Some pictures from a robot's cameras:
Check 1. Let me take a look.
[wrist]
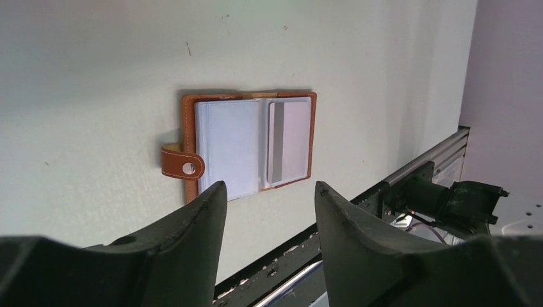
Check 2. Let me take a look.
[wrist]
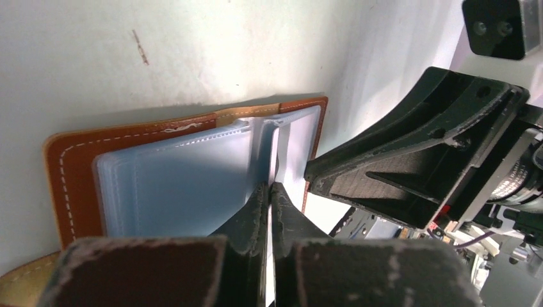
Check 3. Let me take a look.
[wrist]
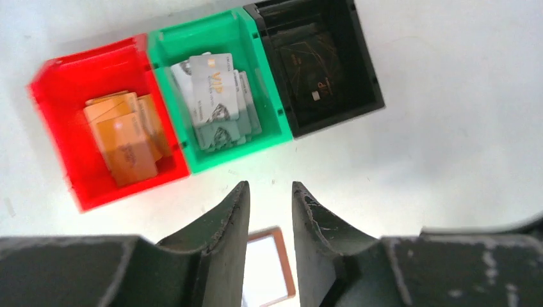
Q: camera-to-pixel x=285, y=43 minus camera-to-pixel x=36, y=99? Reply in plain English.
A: Along the optical axis, pixel x=285, y=43 is offset behind pixel x=36, y=99 by 3.6 in.
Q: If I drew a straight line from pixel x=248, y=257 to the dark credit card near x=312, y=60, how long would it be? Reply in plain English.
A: From pixel x=248, y=257 to the dark credit card near x=312, y=60 it is 11.3 in.
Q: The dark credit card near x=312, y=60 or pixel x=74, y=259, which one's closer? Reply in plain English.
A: In the comparison between pixel x=74, y=259 and the dark credit card near x=312, y=60, the closer to the camera is pixel x=74, y=259.
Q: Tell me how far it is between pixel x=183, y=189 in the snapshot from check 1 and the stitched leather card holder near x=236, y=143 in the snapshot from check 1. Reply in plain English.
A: The estimated distance from the stitched leather card holder near x=236, y=143 in the snapshot from check 1 to pixel x=183, y=189 in the snapshot from check 1 is 2.5 in.
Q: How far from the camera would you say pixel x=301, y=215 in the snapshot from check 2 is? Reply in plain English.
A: The photo places pixel x=301, y=215 in the snapshot from check 2 at a depth of 3.8 in.
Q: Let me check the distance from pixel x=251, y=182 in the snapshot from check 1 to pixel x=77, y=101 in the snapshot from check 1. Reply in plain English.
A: The segment joining pixel x=251, y=182 in the snapshot from check 1 and pixel x=77, y=101 in the snapshot from check 1 has a length of 6.3 in.
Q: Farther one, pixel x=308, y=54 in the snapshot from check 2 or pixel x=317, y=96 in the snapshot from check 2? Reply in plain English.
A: From the camera's viewpoint, the farther of pixel x=308, y=54 in the snapshot from check 2 and pixel x=317, y=96 in the snapshot from check 2 is pixel x=317, y=96 in the snapshot from check 2.
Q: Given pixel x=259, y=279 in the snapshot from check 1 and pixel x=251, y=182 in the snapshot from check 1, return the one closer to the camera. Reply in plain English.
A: Pixel x=259, y=279 in the snapshot from check 1 and pixel x=251, y=182 in the snapshot from check 1 differ in depth, and the closer of them is pixel x=251, y=182 in the snapshot from check 1.
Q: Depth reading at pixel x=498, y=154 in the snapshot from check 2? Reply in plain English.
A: Pixel x=498, y=154 in the snapshot from check 2 is at a depth of 6.5 in.
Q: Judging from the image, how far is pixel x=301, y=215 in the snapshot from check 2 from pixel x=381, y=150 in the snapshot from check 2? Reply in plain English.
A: The distance of pixel x=301, y=215 in the snapshot from check 2 from pixel x=381, y=150 in the snapshot from check 2 is about 3.8 in.
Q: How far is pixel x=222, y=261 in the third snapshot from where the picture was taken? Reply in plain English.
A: From the lens, pixel x=222, y=261 in the third snapshot is about 2.7 in away.
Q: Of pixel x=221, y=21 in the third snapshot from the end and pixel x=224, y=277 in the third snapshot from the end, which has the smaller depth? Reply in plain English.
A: Between pixel x=221, y=21 in the third snapshot from the end and pixel x=224, y=277 in the third snapshot from the end, the lens is nearest to pixel x=221, y=21 in the third snapshot from the end.
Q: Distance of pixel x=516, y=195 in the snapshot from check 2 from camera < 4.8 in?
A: no
